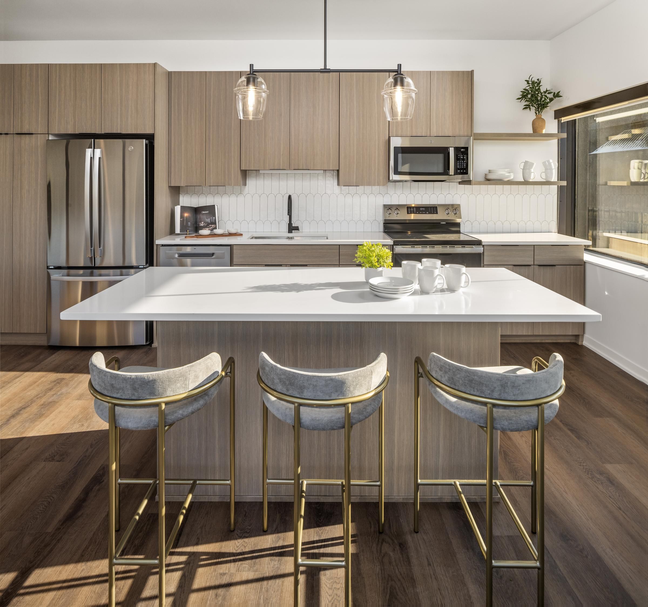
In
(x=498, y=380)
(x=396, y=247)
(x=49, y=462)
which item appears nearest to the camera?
(x=498, y=380)

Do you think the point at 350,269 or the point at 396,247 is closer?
the point at 350,269

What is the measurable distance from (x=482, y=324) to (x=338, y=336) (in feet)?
1.94

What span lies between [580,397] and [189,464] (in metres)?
2.50

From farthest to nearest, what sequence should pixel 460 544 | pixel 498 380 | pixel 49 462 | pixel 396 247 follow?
pixel 396 247, pixel 49 462, pixel 460 544, pixel 498 380

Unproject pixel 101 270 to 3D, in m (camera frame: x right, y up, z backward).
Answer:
(-1.86, 0.27, -4.56)

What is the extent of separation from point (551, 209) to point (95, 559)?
4799 millimetres

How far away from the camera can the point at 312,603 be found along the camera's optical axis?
174cm

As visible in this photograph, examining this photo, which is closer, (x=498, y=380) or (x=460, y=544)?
(x=498, y=380)

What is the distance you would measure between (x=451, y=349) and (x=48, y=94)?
4.10 metres

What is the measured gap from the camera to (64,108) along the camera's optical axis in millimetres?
4539

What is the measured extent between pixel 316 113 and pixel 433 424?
10.9ft

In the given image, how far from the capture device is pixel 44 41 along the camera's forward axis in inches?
197

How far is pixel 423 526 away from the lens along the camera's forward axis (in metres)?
2.16

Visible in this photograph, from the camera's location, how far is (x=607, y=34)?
13.7 feet

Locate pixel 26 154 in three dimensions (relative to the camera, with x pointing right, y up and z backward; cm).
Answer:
(-250, 125, -458)

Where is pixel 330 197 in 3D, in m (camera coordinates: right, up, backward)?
(0.06, 1.01, -5.21)

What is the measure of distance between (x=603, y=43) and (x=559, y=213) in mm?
1523

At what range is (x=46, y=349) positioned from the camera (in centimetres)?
465

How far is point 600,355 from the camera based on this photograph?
439cm

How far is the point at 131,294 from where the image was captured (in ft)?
7.22

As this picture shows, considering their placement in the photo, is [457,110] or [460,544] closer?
[460,544]

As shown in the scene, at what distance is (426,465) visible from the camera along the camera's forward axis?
91.0 inches
